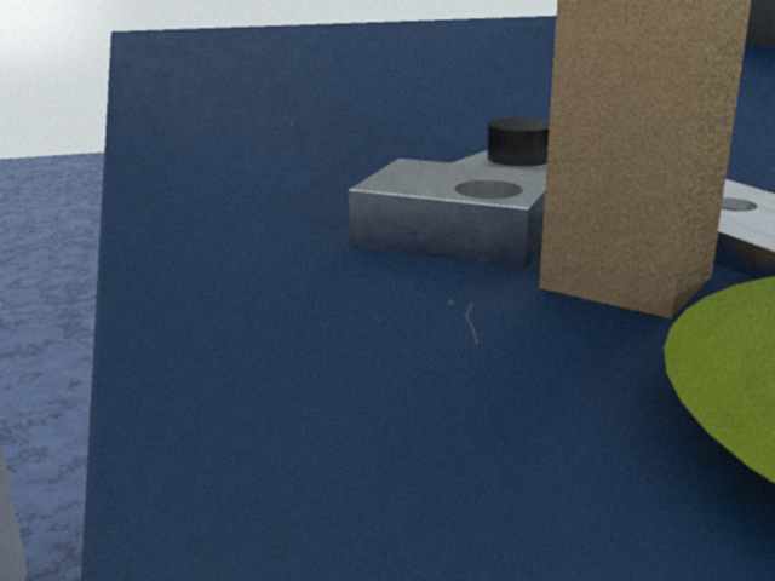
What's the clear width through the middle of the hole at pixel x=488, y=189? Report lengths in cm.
3.1

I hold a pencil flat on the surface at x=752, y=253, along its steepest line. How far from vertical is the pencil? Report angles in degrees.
0

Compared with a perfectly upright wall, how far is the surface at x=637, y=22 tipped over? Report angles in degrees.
0

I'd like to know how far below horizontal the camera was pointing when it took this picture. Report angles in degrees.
22

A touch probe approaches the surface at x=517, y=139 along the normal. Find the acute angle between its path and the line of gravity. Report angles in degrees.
90

